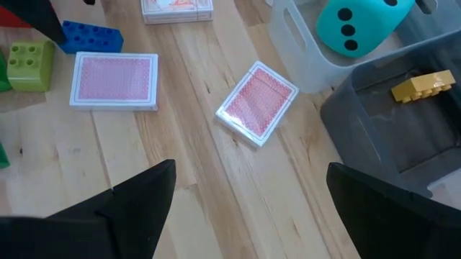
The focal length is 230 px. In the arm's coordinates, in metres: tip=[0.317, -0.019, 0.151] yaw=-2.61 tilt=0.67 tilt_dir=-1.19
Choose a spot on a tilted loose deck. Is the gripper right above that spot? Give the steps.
Tilted loose deck: at (257, 103)
Where the gripper would land: (222, 189)
Gap right in the image ~ 0.039 m
Gap up in the image ~ 0.100 m
Image right, in the arm's axes = (cos(yaw), sin(yaw)) = (cos(-2.61), sin(-2.61)) = (-0.862, -0.507)
Image up, in the arm's axes = (-sin(yaw), cos(yaw)) = (0.507, -0.862)
Move = gap right * image right + gap up * image up = 0.039 * (-0.862, -0.507) + 0.100 * (0.507, -0.862) = (0.017, -0.106) m
Target = tip + move = (0.317, -0.019) + (0.017, -0.106) = (0.334, -0.125) m
Length of the move = sqrt(0.017**2 + (-0.106)**2) = 0.107 m
Lined up (within 0.02 m)? 0.107 >= 0.02, so no
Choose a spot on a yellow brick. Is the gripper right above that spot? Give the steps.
Yellow brick: at (422, 85)
Where the gripper would land: (222, 189)
Gap right in the image ~ 0.249 m
Gap up in the image ~ 0.129 m
Image right, in the arm's axes = (cos(yaw), sin(yaw)) = (cos(-2.61), sin(-2.61)) = (-0.862, -0.507)
Image up, in the arm's axes = (-sin(yaw), cos(yaw)) = (0.507, -0.862)
Move = gap right * image right + gap up * image up = 0.249 * (-0.862, -0.507) + 0.129 * (0.507, -0.862) = (-0.149, -0.237) m
Target = tip + move = (0.317, -0.019) + (-0.149, -0.237) = (0.168, -0.256) m
Length of the move = sqrt((-0.149)**2 + (-0.237)**2) = 0.280 m
Lined up (within 0.02 m)? 0.280 >= 0.02, so no
